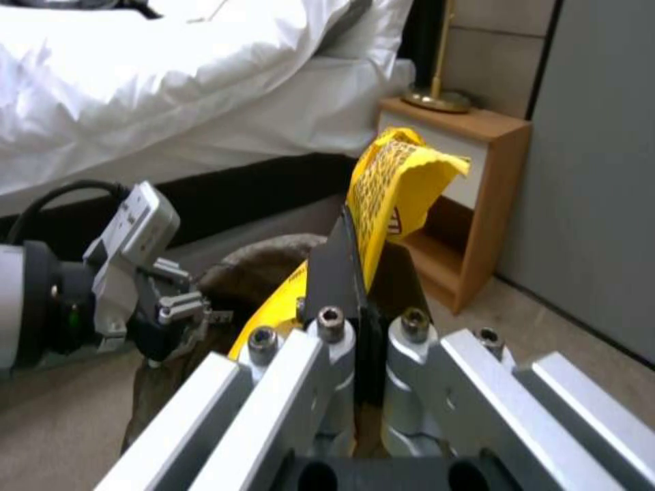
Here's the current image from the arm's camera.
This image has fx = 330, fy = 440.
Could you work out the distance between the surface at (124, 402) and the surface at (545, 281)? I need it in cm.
125.3

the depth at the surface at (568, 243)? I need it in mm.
1038

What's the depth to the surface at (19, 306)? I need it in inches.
9.1

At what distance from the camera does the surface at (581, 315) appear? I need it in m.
1.052

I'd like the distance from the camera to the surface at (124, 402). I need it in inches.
28.3

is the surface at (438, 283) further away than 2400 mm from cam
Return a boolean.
False

